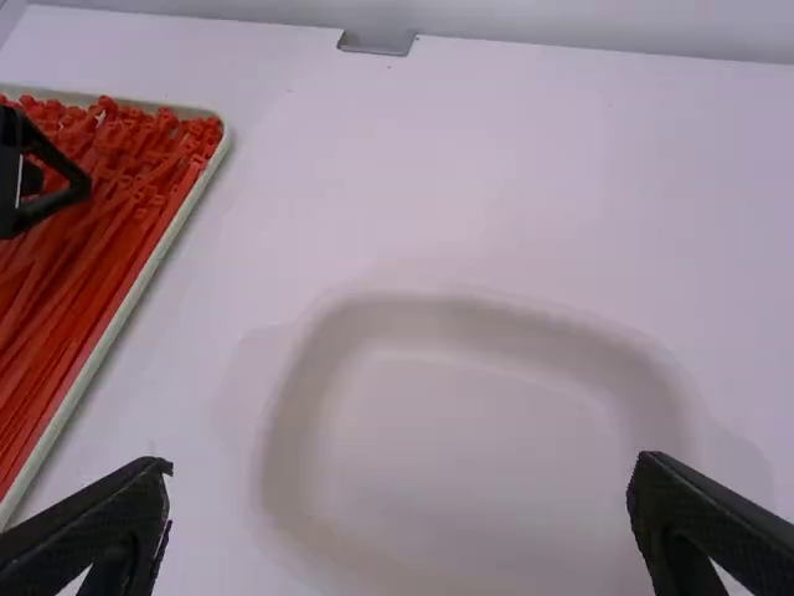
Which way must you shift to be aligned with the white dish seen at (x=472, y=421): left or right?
Should be right.
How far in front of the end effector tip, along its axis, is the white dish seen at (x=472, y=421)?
I'd say 13.0 cm.
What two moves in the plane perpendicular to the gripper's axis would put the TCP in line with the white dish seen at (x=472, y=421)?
Shift 3.7 cm to the right and 9.2 cm down.
